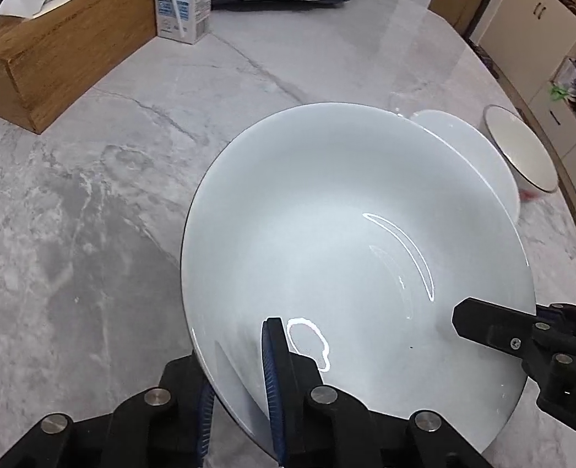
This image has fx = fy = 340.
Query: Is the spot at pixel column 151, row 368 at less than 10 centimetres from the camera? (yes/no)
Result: no
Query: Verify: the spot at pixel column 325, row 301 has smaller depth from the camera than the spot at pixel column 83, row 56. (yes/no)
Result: yes
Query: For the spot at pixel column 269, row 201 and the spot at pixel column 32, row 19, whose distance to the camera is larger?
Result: the spot at pixel column 32, row 19
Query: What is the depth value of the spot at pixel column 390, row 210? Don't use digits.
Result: sixteen centimetres
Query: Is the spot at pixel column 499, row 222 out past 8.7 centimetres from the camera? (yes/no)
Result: yes
